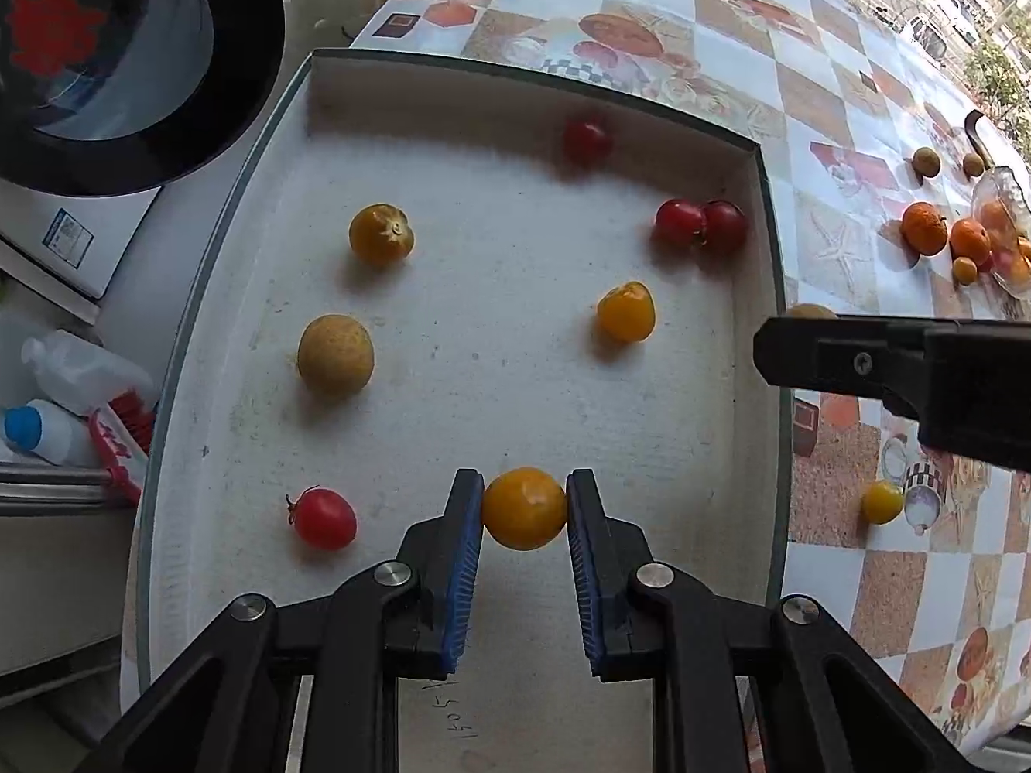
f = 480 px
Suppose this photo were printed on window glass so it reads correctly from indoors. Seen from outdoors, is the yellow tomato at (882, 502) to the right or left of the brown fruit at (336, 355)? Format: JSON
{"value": "left"}

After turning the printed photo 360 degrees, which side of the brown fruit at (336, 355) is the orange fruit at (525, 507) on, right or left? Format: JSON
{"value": "right"}

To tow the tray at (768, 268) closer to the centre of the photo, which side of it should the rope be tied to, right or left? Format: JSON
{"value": "left"}

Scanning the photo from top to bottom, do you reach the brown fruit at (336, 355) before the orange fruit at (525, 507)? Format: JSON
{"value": "yes"}

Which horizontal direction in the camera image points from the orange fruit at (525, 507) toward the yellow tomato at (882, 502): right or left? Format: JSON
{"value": "right"}

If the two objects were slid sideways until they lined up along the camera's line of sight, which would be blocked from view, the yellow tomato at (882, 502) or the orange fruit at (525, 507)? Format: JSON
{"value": "the yellow tomato"}

